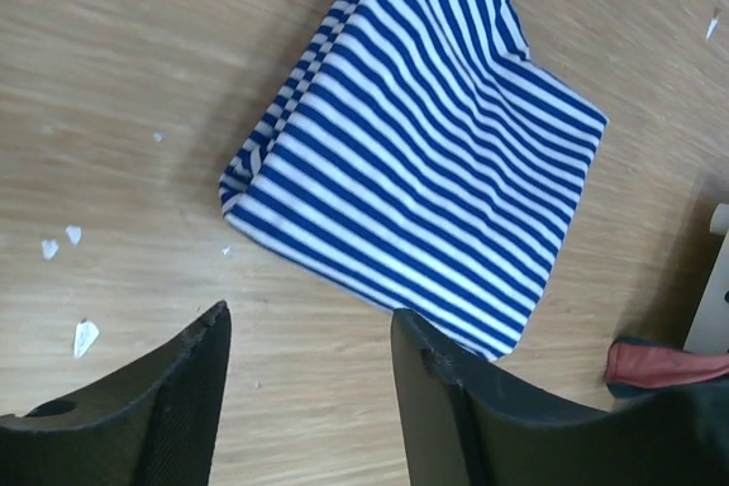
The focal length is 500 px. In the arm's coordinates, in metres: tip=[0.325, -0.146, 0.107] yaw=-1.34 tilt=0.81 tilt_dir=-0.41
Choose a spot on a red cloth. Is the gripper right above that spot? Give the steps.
Red cloth: at (648, 366)
Going straight down, the gripper lands at: (203, 249)
Gap right in the image ≈ 0.400 m
Gap up in the image ≈ -0.158 m
Image right, in the arm's axes = (cos(yaw), sin(yaw)) = (cos(-1.34), sin(-1.34)) = (0.229, -0.973)
Image up, in the arm's axes = (-sin(yaw), cos(yaw)) = (0.973, 0.229)
Move = gap right · image right + gap up · image up = 0.400 · (0.229, -0.973) + (-0.158) · (0.973, 0.229) = (-0.062, -0.425) m
Target = tip + move = (0.325, -0.146) + (-0.062, -0.425) = (0.263, -0.571) m
Distance to move = √((-0.062)² + (-0.425)²) = 0.429 m
Lined up (within 0.02 m)? 0.429 ≥ 0.02, so no
